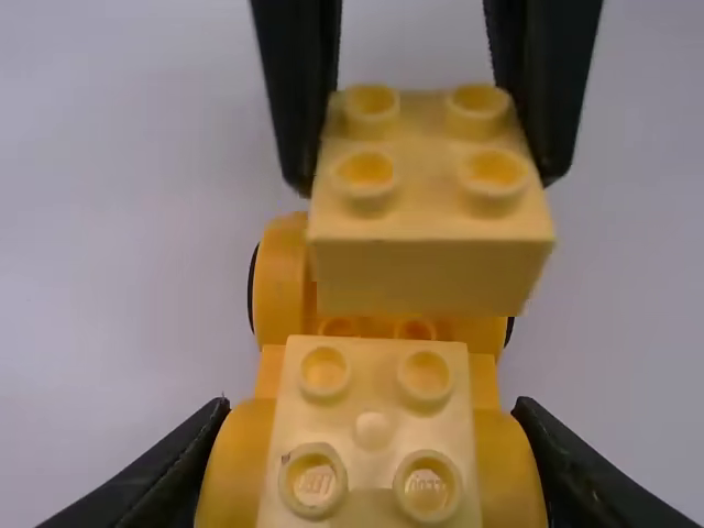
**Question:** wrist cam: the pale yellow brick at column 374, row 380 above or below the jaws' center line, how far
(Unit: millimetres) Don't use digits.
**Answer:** up twenty-four millimetres

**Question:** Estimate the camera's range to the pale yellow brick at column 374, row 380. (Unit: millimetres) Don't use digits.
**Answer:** seventy-two millimetres

